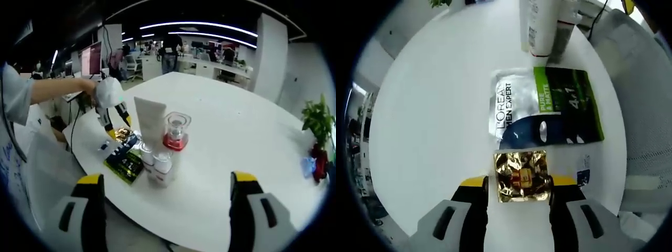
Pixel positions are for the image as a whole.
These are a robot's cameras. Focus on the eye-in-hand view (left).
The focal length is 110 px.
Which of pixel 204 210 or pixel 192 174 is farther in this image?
pixel 192 174

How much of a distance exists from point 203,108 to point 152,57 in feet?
8.654

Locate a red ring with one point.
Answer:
[175, 131]

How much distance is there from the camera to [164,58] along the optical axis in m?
2.132

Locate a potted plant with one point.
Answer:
(318,121)

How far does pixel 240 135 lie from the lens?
36.1 centimetres

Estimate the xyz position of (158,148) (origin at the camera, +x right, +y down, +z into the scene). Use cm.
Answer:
(-1.4, 3.7, 18.0)

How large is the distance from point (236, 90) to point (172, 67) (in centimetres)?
185.6

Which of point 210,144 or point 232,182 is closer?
point 232,182

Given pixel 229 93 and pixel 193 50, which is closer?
pixel 229 93

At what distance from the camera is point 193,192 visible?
0.219 metres

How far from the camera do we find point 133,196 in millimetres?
208

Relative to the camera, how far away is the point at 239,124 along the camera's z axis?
40.9 centimetres

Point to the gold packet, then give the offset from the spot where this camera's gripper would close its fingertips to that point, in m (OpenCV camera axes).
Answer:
[124, 135], offset (-0.158, -0.021, 0.234)

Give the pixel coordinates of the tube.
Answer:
[151,126]

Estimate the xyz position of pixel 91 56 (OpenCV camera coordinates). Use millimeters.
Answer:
(-483, -443, 477)

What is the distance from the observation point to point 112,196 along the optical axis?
201 mm

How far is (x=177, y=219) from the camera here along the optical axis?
16.8cm

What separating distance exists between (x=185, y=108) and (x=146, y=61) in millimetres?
2748

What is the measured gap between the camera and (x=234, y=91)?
29.16 inches

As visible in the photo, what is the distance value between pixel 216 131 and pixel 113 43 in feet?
14.884
